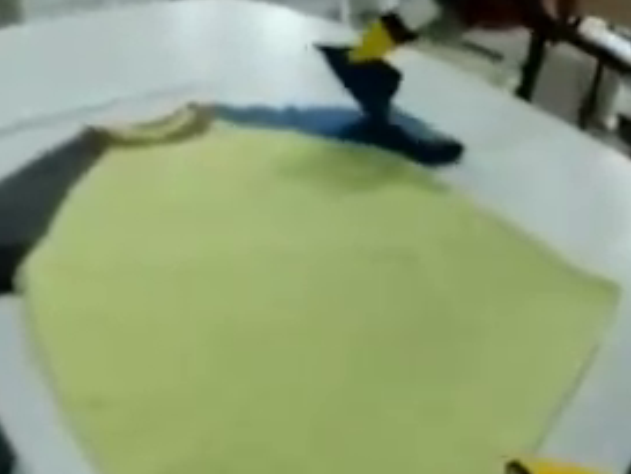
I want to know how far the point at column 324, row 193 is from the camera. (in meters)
0.393 m

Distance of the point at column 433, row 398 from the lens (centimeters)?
24.0 cm

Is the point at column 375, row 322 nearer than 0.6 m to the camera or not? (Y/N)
Y

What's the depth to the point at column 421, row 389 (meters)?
0.244 m

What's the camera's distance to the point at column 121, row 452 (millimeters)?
187 mm

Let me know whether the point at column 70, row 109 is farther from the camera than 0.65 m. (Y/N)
N

